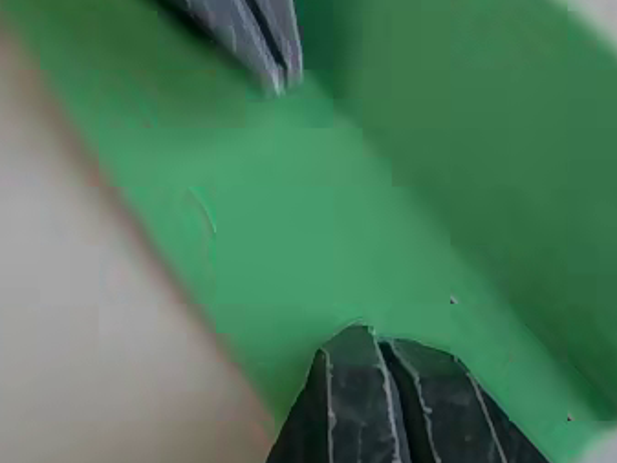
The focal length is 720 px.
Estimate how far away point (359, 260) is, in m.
0.110
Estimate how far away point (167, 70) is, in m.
0.126
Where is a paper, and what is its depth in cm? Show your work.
Position in the image: (473, 183)
Edges: (176, 272), (559, 2)
Apparent size = √((559 − 176)² + (272 − 2)²) = 469 px
Real size ≈ 7.4 cm
Distance = focal length × real size ÷ apparent size = 720 × 7.4 ÷ 469 = 11.4 cm
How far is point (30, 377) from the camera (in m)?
0.106
